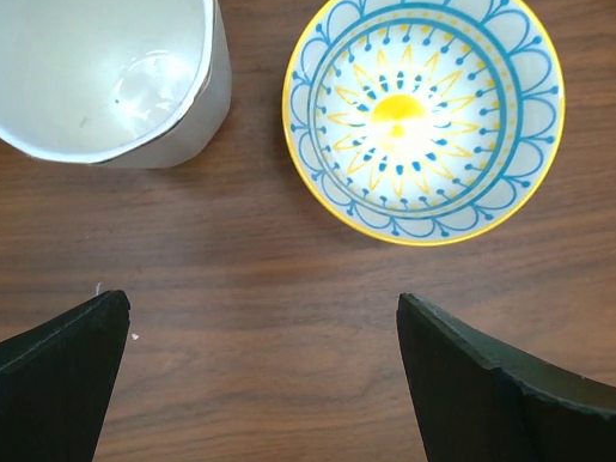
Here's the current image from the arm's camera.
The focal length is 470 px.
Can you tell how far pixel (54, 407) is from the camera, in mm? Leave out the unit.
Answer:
97
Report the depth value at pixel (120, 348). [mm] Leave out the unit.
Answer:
139
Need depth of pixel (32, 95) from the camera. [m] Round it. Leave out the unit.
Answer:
0.16
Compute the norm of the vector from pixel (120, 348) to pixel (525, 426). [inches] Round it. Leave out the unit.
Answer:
4
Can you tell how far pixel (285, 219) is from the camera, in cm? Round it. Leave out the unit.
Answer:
26
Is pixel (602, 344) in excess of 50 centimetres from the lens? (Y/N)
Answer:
N
